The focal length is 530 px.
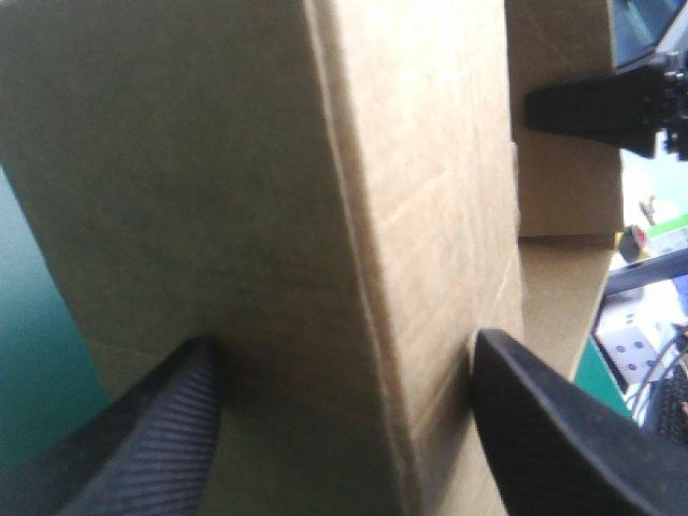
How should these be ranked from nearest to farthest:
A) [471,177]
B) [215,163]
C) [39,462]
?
[39,462] → [215,163] → [471,177]

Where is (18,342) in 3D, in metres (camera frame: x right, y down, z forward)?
(-0.169, 0.058, 0.283)

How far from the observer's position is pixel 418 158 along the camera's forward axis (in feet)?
0.336

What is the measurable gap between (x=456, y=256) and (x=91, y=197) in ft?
0.277

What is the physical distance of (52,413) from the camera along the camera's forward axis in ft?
0.919

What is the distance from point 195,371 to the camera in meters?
0.102

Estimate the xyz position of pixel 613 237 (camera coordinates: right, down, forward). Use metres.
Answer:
(0.170, 0.003, 0.334)

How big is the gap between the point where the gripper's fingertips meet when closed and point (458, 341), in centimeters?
2.7

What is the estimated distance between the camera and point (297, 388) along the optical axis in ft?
0.353

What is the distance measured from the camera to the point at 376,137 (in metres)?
0.086

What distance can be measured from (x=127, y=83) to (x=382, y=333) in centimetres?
6.6

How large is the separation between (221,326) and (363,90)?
0.060 m

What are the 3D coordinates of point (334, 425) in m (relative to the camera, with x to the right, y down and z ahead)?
(-0.001, 0.038, 0.106)

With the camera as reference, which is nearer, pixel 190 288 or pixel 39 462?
pixel 39 462

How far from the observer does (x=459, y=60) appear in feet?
0.405

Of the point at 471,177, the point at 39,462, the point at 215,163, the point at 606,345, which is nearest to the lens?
the point at 39,462

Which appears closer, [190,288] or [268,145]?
[268,145]

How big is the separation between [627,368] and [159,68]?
34.72 inches

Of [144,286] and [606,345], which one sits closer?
[144,286]

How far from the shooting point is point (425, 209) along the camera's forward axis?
105mm

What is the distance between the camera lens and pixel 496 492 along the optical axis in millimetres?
156

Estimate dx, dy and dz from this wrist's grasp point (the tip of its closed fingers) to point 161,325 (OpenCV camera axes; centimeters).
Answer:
(-4.4, -0.9, 0.7)

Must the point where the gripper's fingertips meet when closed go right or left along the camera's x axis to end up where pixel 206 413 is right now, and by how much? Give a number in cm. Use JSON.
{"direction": "left", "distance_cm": 2.9}

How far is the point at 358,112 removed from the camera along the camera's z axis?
8.1 centimetres

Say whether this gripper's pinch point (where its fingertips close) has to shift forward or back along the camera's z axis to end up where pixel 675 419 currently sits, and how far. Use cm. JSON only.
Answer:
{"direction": "forward", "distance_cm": 67.3}

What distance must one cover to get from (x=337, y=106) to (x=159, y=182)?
0.046 meters

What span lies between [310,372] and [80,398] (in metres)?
0.239
